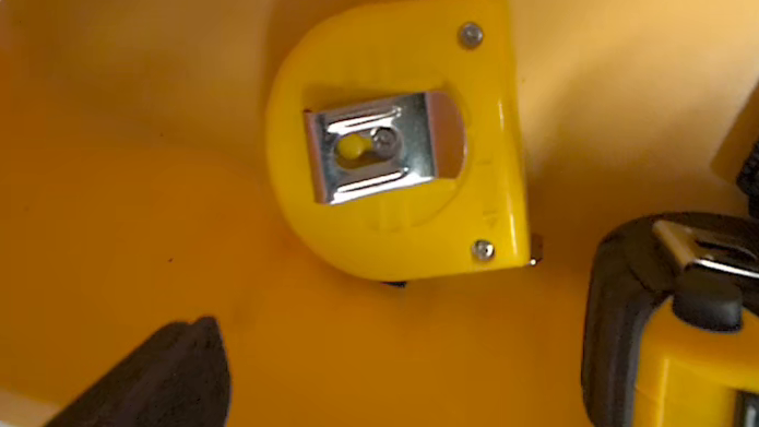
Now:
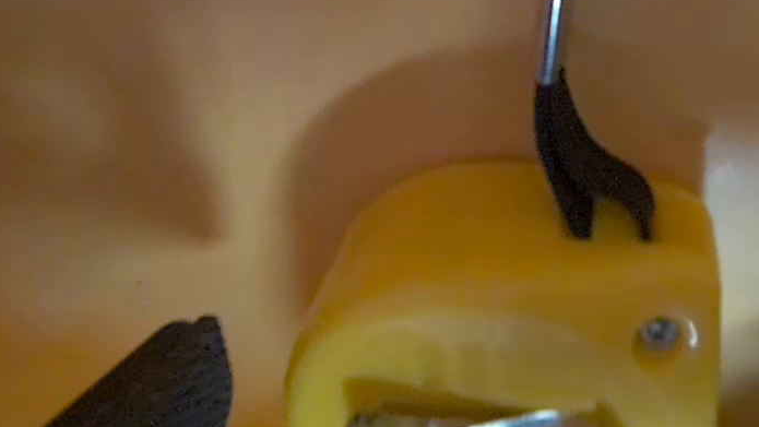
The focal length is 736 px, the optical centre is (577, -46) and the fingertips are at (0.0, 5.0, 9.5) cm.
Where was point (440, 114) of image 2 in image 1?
out of view
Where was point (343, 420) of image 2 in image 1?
[299, 113]
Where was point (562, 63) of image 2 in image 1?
out of view
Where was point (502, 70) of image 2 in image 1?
out of view
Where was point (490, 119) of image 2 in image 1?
out of view
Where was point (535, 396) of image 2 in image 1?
[408, 82]
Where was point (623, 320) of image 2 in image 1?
[451, 22]
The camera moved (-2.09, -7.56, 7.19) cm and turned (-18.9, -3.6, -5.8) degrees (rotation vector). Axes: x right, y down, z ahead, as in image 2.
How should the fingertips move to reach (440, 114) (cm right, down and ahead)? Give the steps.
Same point in image 1: out of view, so can't triangulate
Depth by eye ~ 9.4 cm
Right of the camera = (x - centre x) * depth / focal length = (440 - 577) * 9.4 / 736 = -1.7 cm
Down from the camera = (y - centre y) * depth / focal length = (114 - (-46)) * 9.4 / 736 = 2.0 cm
Offset = (right, down, depth) - fingertips = (-1.7, 2.0, 9.4) - (0.0, 5.0, 9.5) = (-1.7, -3.0, -0.1) cm
Between the fingers? no
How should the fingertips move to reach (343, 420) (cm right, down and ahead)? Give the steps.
Same point in image 1: (299, 113)
Lens distortion: small
Corrected for the turn = (299, 113) rotated by (18.9, 3.6, 5.8) degrees = (351, -159)
Shift in y = -159 - 420 = -579 px
Pixels from centre = -159 - (-46) = -113 px
Depth = (focal length * move down - pixels from centre * move ahead) / shift = (736 * (-7.56) - (-113) * 7.19) / (-579) = (-5564.16 - (-812.47)) / (-579) = -4751.69 / (-579) = 8.2 cm
Right of the camera ~ -2.6 cm
Down from the camera ~ 4.9 cm
Offset = (right, down, depth) - fingertips = (-2.6, 4.9, 8.2) - (0.0, 5.0, 9.5) = (-2.6, -0.1, -1.3) cm
Between the fingers? maybe
